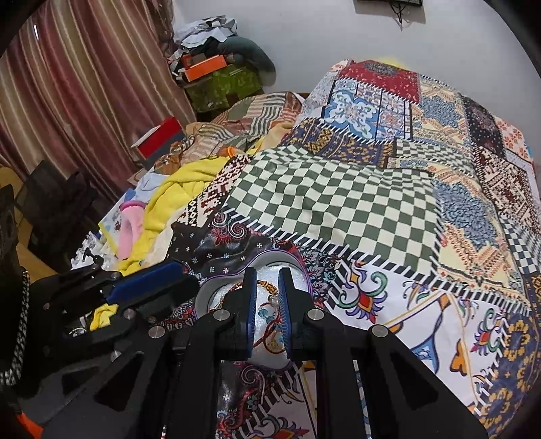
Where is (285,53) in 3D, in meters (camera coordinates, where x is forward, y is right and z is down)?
(1.123, 0.156, -1.211)

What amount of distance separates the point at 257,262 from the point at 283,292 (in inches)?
3.31

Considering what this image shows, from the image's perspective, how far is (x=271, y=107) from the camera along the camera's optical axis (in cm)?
84.7

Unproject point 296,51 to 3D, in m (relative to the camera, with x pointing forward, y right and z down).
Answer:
(1.071, 0.226, -1.188)

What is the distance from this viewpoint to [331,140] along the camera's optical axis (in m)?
0.389

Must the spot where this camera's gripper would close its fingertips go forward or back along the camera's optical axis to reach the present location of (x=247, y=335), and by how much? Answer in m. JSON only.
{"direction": "back", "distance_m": 0.059}

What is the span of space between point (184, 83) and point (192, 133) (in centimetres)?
82.5

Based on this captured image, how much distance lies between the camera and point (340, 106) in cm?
39.4

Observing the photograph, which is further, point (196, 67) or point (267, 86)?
point (267, 86)

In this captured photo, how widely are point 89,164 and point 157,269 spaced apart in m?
1.694

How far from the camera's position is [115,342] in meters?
0.068

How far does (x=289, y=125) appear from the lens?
1.770ft

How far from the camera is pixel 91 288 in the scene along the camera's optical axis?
97mm

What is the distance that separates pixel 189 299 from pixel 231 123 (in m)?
0.941

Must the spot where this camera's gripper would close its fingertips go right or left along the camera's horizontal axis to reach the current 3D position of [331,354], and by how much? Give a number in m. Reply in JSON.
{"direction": "right", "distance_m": 0.021}

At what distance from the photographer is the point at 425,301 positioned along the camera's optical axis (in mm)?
122

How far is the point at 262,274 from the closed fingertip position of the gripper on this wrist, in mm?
50

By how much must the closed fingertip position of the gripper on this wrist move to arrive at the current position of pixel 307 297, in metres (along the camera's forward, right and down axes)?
(-0.036, 0.020, -0.002)

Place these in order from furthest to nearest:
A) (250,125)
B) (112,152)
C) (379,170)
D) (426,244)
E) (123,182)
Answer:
(123,182), (112,152), (250,125), (379,170), (426,244)

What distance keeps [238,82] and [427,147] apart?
137.0 cm

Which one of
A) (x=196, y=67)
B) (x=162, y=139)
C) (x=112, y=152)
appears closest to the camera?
(x=162, y=139)

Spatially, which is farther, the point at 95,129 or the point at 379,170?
the point at 95,129

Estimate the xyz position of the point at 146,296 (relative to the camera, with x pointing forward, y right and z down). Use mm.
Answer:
(98, -65, 40)

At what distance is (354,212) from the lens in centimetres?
19.1

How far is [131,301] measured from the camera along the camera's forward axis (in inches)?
3.66

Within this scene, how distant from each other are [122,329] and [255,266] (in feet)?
0.403

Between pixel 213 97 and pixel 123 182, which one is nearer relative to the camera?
pixel 213 97
